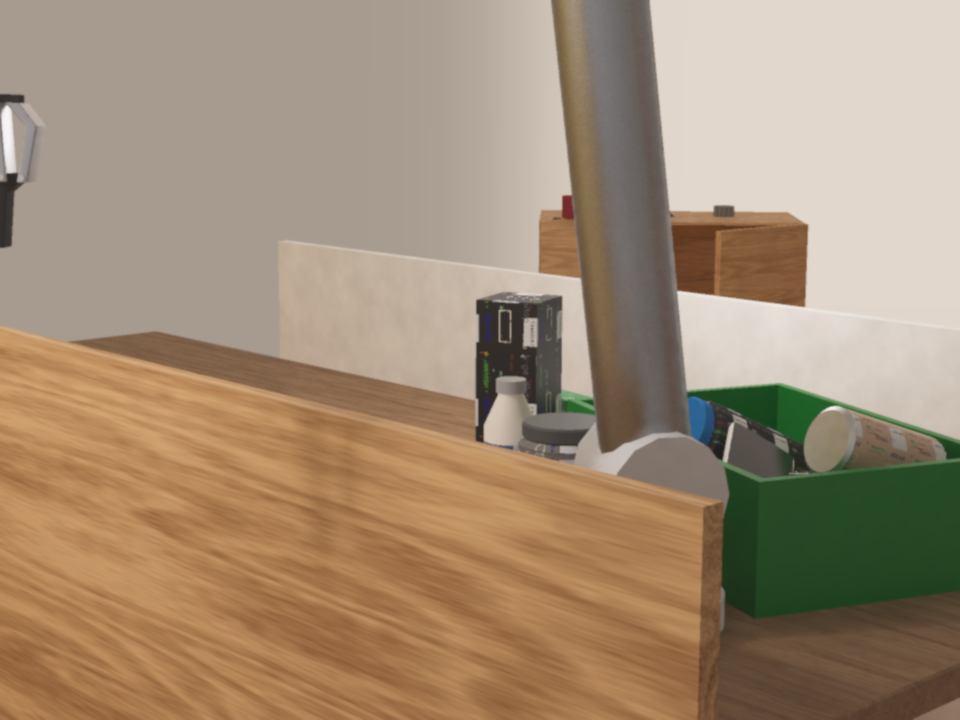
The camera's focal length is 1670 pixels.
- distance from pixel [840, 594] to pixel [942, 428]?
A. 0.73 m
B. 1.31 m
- A. 0.73 m
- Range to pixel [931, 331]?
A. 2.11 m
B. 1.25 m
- A. 2.11 m
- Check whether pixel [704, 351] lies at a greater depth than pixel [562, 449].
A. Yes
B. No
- A. Yes
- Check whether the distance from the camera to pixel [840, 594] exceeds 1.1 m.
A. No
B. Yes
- B. Yes
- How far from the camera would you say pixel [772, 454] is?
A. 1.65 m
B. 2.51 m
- A. 1.65 m
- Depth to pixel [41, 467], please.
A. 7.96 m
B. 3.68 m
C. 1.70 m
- C. 1.70 m
